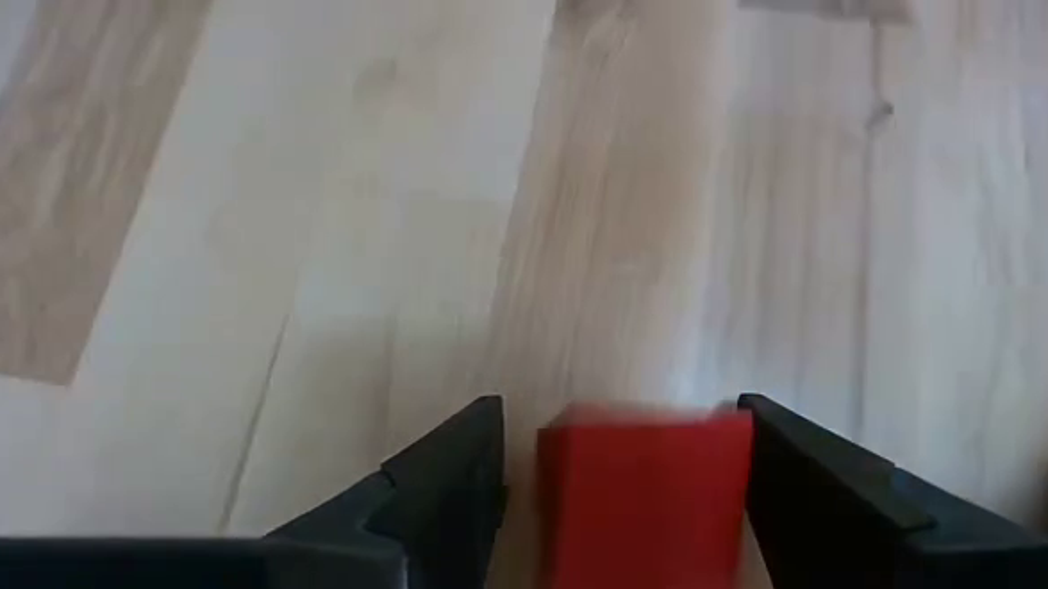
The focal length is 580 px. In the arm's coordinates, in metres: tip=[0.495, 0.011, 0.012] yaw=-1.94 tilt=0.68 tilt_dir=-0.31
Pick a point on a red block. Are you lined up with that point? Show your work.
Red block: at (645, 473)
Spot straight below the gripper: (614, 422)
Gap right in the picture ≈ 0.003 m
Gap up in the picture ≈ -0.011 m
Picture right, in the arm's axes = (cos(yaw), sin(yaw)) = (cos(-1.94), sin(-1.94)) = (-0.361, -0.933)
Picture up, in the arm's axes = (-sin(yaw), cos(yaw)) = (0.933, -0.361)
Move = gap right × picture right + gap up × picture up = 0.003 × (-0.361, -0.933) + (-0.011) × (0.933, -0.361) = (-0.011, 0.001) m
Goal = tip + move = (0.495, 0.011) + (-0.011, 0.001) = (0.484, 0.012) m
Distance to move = √((-0.011)² + 0.001²) = 0.011 m
Lined up (within 0.02 m)? 0.011 < 0.02, so yes
